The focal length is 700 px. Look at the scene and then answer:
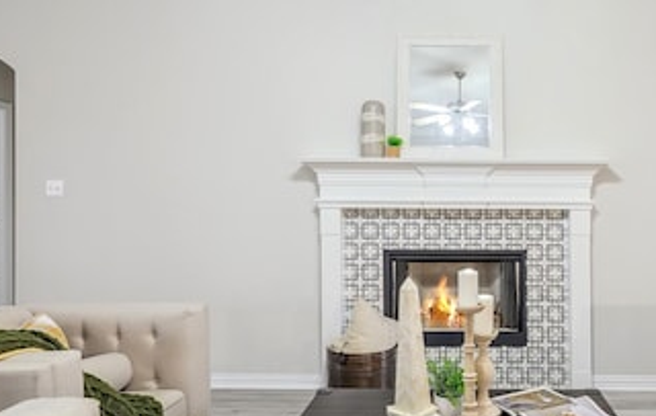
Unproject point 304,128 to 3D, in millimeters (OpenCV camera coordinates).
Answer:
(-124, -484, 4322)

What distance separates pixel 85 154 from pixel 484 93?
2.45 meters

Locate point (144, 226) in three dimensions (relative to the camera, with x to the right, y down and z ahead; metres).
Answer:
(-1.08, 0.12, 4.48)

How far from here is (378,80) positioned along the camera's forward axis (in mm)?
4247

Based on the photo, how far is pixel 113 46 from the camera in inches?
178

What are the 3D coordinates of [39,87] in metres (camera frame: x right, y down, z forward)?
(-1.71, -0.73, 4.59)

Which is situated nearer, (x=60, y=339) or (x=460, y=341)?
(x=60, y=339)

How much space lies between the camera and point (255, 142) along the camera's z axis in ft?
14.3

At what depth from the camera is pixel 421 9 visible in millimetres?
4202

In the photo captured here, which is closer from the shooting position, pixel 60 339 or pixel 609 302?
pixel 60 339

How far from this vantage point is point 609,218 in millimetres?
3996

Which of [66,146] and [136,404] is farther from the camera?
[66,146]

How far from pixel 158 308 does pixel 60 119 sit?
2.01m

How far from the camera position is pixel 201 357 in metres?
3.01

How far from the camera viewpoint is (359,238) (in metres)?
4.23

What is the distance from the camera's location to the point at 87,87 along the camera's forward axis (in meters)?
4.54

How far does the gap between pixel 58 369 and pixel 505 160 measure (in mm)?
2679

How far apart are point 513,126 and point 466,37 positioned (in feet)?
1.98

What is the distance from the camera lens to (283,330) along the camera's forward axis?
4.33 metres

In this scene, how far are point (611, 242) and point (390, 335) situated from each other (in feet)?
5.43

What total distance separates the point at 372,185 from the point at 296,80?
0.80m
